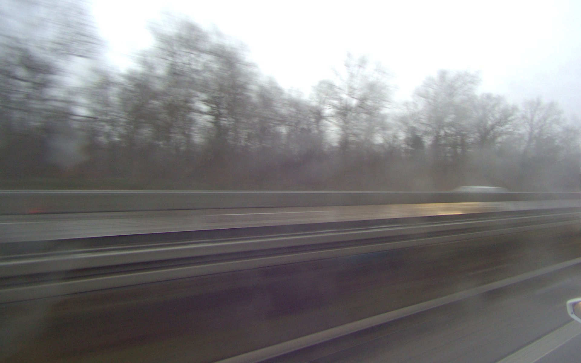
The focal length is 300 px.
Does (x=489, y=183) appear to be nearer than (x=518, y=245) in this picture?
No

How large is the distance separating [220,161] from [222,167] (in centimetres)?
70

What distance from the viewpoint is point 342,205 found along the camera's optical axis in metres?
4.16

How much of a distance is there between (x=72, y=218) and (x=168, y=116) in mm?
31191

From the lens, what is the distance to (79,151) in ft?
80.3

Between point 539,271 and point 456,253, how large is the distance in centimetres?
127

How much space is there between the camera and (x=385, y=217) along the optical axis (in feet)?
18.3

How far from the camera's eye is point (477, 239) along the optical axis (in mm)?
7312

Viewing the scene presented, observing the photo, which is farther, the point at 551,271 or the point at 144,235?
the point at 551,271

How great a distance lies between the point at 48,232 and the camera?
2620mm

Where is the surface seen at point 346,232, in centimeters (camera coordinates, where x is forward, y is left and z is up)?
(398, -72, -63)

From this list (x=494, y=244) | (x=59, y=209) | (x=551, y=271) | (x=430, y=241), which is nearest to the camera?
(x=59, y=209)

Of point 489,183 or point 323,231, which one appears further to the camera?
point 489,183

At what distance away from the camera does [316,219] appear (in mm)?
4582

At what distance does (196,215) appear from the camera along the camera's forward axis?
3.34 m

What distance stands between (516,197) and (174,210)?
7.41 metres

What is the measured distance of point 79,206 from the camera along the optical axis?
2.67 metres

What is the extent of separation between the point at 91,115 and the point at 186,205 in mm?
27099

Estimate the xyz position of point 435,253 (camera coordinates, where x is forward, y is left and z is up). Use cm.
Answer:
(575, -275, -129)

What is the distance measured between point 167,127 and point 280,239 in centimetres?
3109

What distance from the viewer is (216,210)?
10.8 ft

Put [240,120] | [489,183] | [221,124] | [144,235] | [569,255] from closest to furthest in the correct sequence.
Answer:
[144,235], [569,255], [489,183], [240,120], [221,124]

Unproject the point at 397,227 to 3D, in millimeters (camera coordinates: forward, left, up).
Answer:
(4461, -1569, -627)
